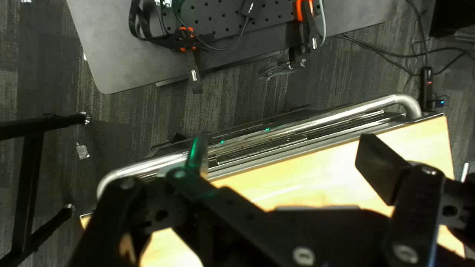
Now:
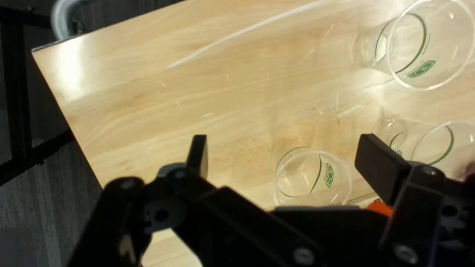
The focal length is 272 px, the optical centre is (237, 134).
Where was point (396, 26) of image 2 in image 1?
hidden
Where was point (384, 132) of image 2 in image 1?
out of view
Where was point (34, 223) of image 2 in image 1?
out of view
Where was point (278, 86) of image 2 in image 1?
hidden
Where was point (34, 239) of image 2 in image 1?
out of view
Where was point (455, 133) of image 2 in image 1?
out of view
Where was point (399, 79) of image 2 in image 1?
hidden
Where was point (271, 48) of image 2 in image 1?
hidden
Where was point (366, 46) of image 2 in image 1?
hidden
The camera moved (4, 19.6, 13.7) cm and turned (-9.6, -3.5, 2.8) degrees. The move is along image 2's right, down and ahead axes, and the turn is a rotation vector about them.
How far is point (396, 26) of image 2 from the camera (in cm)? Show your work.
Match in image 1: hidden, so can't triangulate
Depth ≈ 36.6 cm
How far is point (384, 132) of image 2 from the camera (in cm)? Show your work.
Match in image 1: out of view, so can't triangulate
Depth ≈ 40.4 cm
